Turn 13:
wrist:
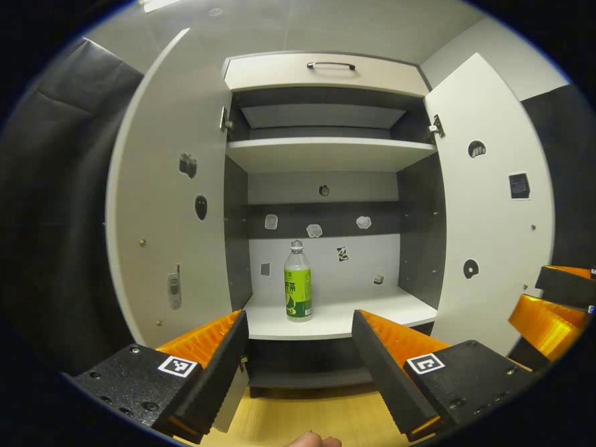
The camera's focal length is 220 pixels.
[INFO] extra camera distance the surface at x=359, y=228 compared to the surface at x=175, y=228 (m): 0.42
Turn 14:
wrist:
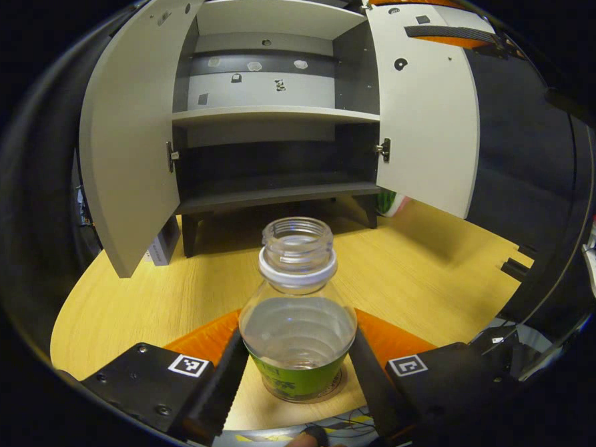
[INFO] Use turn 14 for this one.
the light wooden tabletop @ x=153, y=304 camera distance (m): 0.29
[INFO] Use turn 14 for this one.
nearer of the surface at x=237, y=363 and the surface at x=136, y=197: surface at x=237, y=363
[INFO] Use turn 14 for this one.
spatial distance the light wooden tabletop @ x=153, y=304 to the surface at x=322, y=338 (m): 0.35
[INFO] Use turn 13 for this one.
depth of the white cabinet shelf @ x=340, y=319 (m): 0.46
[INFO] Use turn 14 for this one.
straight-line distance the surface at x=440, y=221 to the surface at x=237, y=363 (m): 0.71
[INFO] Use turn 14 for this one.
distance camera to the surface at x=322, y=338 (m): 0.10
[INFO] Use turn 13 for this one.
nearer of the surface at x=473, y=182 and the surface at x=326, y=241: surface at x=473, y=182
